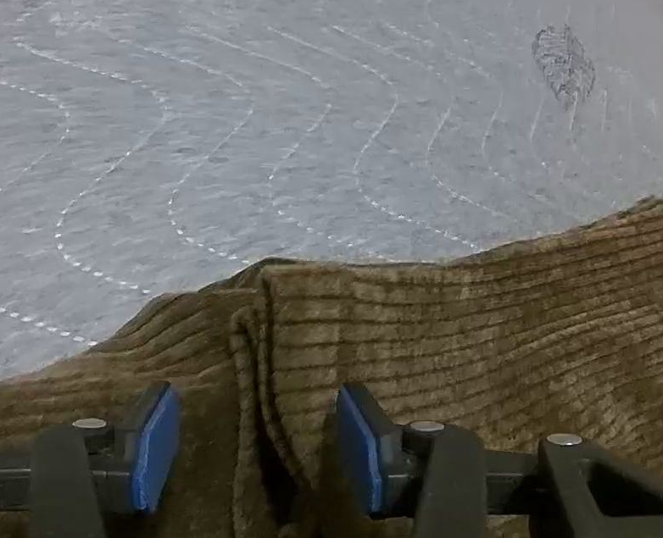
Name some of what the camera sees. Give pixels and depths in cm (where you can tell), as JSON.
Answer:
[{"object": "grey-blue quilted bedcover", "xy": [109, 35], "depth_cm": 34.2}, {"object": "olive-brown ribbed corduroy pants", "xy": [493, 346]}]

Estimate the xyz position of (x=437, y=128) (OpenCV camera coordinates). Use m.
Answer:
(0.068, -0.089, 0.394)

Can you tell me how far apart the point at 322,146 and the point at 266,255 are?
0.289 ft

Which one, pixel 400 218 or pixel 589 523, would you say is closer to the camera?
pixel 589 523

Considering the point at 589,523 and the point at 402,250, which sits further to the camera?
the point at 402,250

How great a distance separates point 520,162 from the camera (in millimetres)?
407

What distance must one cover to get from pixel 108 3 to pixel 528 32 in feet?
1.23

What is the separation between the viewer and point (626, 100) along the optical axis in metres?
0.54

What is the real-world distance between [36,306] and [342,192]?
165 millimetres

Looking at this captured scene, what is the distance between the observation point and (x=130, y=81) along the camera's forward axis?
324 millimetres

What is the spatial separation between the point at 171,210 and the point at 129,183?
0.083ft

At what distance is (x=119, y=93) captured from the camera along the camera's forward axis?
31.7 cm

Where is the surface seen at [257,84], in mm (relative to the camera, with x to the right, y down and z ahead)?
(-42, -108, 359)

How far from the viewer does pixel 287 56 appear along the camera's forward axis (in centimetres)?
38.5

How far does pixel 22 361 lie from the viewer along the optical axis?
219 millimetres

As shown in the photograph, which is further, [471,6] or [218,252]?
[471,6]

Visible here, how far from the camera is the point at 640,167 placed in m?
0.47

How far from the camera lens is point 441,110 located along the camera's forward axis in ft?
1.34
